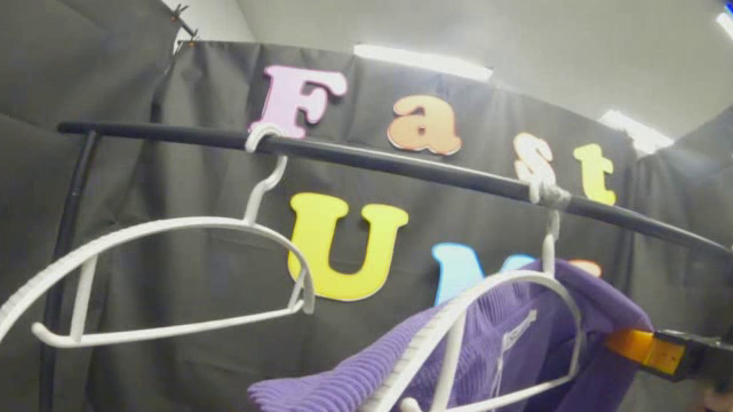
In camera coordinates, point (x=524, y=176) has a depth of 1225 mm.
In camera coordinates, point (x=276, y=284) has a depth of 982 mm.
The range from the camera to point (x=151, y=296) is 867 mm.
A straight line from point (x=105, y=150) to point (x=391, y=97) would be 992 mm long.
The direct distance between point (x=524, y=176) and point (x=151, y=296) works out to 1292 mm.
